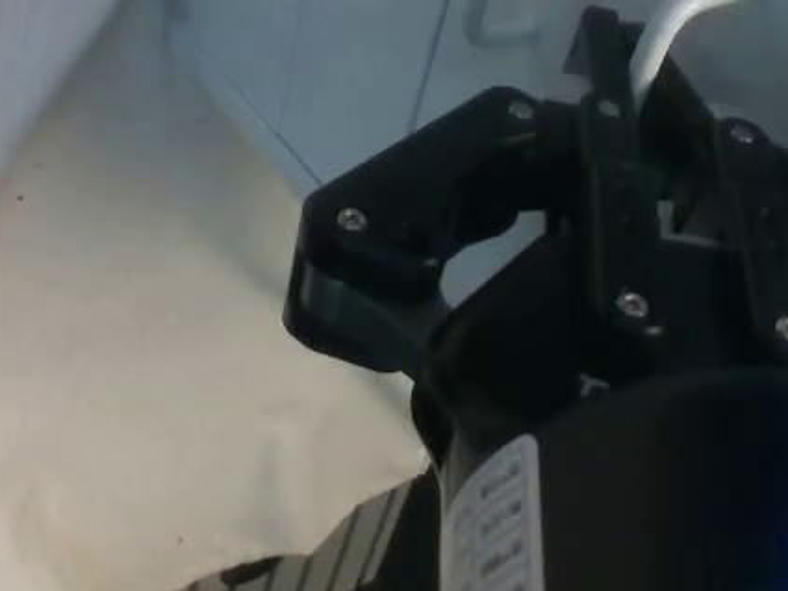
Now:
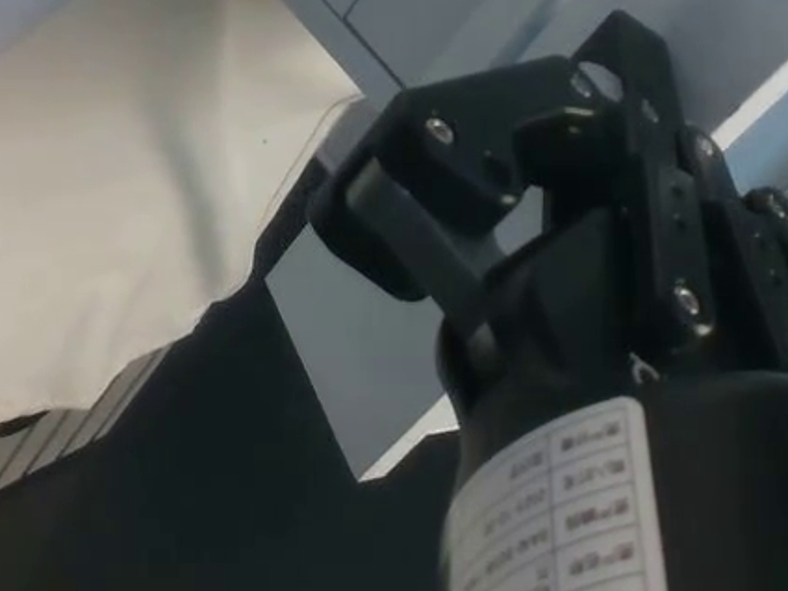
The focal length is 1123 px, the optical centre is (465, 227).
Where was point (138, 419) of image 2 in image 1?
[399, 562]
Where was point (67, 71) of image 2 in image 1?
[104, 225]
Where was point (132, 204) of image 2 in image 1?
[264, 347]
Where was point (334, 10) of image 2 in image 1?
[270, 126]
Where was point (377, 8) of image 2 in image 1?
[296, 116]
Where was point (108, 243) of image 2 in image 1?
[256, 387]
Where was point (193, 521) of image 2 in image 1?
out of view
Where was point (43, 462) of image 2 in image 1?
out of view
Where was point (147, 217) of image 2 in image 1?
[290, 358]
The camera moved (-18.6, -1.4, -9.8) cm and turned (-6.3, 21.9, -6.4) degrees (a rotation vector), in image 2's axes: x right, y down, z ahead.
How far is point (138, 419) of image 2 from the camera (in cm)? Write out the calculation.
In image 1: (399, 562)
Lens distortion: small
Without the rotation = (399, 562) rotated by (6.3, -21.9, 6.4) degrees = (-91, 423)
Parallax in x = -91 - 138 = -229 px
Pixels from centre = -91 - 465 = -556 px
Depth = (focal length · move right - pixels from centre · move ahead) / parallax = (1123 · (-18.6) - (-556) · (-9.8)) / (-229) = (-20887.8 - 5448.8) / (-229) = -26336.6 / (-229) = 115.0 cm
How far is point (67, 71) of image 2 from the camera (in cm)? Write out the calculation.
In image 1: (104, 225)
Lens distortion: small
Without the rotation = (104, 225) rotated by (6.3, -21.9, 6.4) degrees = (-463, 5)
Parallax in x = -463 - 67 = -530 px
Pixels from centre = -463 - 465 = -928 px
Depth = (focal length · move right - pixels from centre · move ahead) / parallax = (1123 · (-18.6) - (-928) · (-9.8)) / (-530) = (-20887.8 - 9094.4) / (-530) = -29982.2 / (-530) = 56.6 cm
